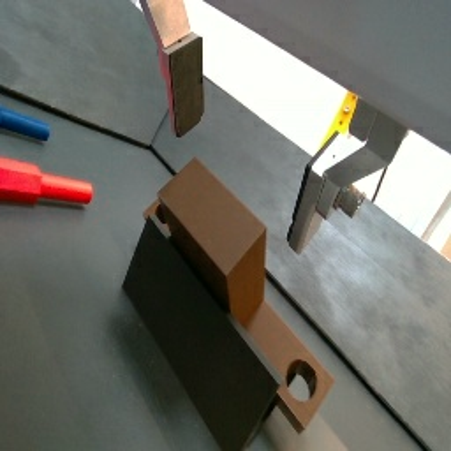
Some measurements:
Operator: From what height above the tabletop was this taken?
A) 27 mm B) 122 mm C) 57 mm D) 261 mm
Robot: B
